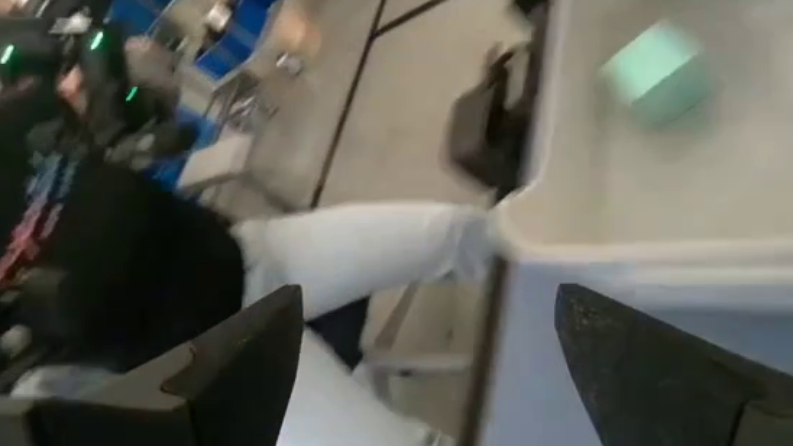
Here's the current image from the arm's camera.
[INFO] tool tip to the light teal block at [656, 74] along axis: 127 mm
[INFO] gap fingertips the white plastic tray at [717, 188]: 165 mm
[INFO] lateral and vertical gripper move to the light teal block at [656, 74]: right 114 mm, up 44 mm
